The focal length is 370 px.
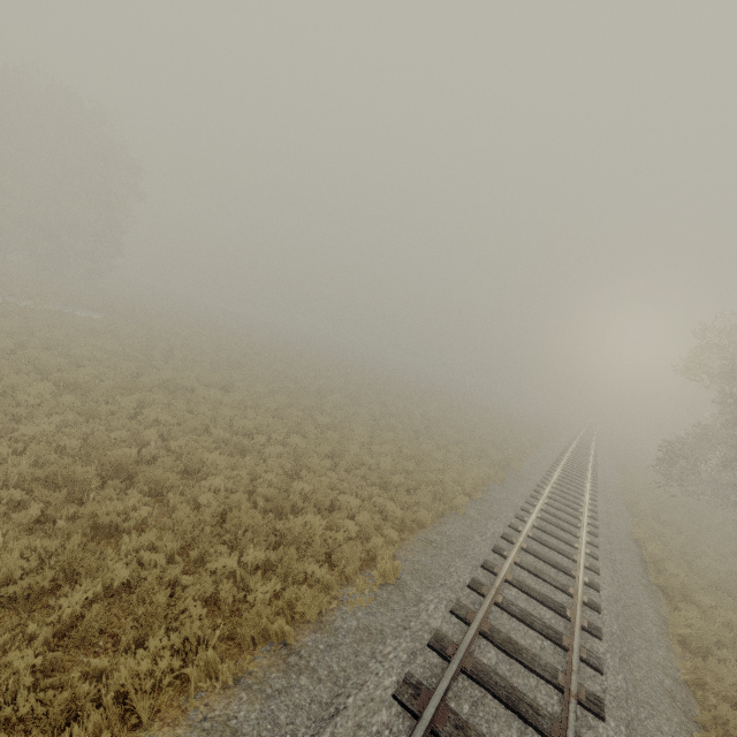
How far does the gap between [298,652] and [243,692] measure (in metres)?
0.91

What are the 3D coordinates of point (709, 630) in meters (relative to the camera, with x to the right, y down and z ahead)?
(8.18, 6.28, 8.83)

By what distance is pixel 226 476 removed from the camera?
9.76 meters

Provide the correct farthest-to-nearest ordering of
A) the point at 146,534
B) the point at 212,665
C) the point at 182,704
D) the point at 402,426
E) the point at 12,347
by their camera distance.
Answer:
the point at 402,426, the point at 12,347, the point at 146,534, the point at 212,665, the point at 182,704

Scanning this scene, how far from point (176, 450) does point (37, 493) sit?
131 inches

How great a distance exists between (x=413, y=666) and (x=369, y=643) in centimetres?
74

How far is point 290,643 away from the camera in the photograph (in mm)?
5402

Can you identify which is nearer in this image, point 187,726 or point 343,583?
point 187,726

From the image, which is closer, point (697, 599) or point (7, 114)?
point (697, 599)

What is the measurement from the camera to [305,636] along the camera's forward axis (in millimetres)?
5594

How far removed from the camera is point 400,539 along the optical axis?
31.7ft

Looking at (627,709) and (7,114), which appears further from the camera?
(7,114)

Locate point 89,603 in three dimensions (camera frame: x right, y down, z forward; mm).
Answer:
(-4091, 3450, 5398)

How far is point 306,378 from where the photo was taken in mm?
26516

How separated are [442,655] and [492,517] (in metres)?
6.97

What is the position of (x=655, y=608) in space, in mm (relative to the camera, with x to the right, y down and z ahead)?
(7706, 6439, 9883)

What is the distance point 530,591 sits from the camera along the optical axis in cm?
809

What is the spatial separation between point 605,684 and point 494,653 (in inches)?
78.0

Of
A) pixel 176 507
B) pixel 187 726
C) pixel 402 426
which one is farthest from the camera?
pixel 402 426

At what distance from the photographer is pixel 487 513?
1227cm
